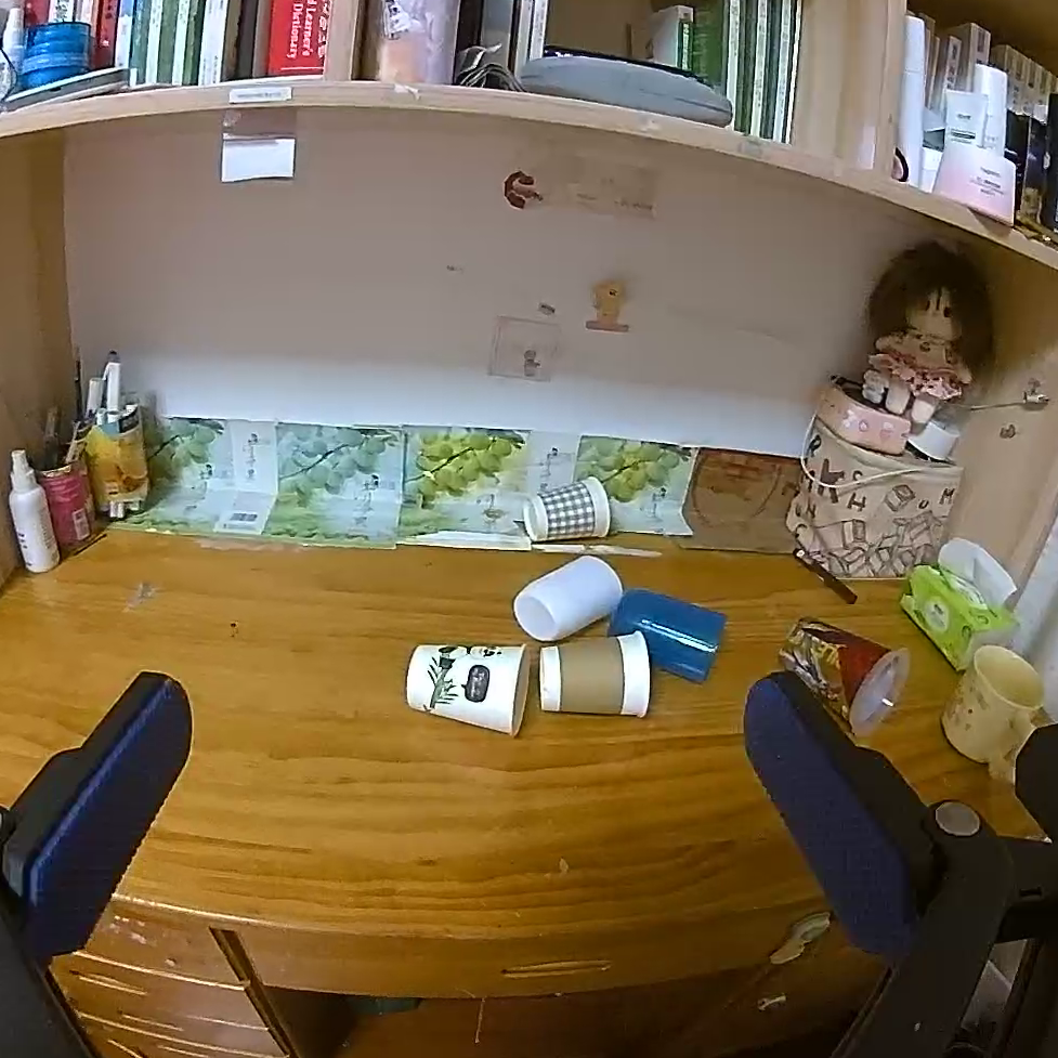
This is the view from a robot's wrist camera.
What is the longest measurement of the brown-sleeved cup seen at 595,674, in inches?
Looks like 3.4 inches.
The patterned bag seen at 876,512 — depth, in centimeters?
68.0 centimeters, roughly.
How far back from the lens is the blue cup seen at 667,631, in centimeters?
Around 54.9 centimeters.
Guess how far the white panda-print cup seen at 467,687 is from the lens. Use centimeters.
Roughly 47.0 centimeters from the viewpoint.
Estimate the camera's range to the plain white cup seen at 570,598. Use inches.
Depth: 23.0 inches.
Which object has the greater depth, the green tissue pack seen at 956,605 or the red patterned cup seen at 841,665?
The more distant is the green tissue pack.
